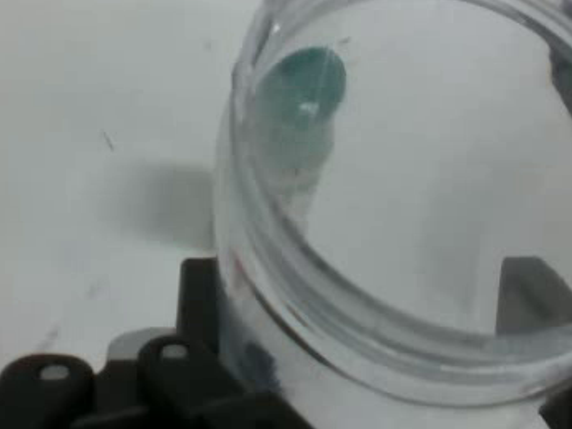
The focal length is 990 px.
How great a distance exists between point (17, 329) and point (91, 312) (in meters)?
0.029

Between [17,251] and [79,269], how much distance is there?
27 mm

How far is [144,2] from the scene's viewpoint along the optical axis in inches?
18.33

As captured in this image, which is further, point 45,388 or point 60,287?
point 60,287

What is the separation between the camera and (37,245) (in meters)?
0.398

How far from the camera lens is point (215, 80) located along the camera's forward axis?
448mm

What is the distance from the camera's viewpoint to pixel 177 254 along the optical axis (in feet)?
1.322

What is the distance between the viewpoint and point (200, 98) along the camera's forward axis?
1.450 ft

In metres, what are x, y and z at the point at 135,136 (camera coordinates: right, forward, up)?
(-0.065, 0.429, 0.034)

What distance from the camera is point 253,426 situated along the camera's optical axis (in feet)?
0.384

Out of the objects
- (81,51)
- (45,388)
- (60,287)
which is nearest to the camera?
(45,388)

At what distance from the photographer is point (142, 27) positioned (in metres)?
0.458

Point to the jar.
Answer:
(300,121)

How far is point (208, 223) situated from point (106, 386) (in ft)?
0.875

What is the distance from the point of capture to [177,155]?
1.397ft

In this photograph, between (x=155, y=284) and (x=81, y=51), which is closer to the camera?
(x=155, y=284)

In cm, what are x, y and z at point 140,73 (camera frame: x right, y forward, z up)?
(-6.5, 44.6, 6.4)

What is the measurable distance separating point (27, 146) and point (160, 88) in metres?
0.065
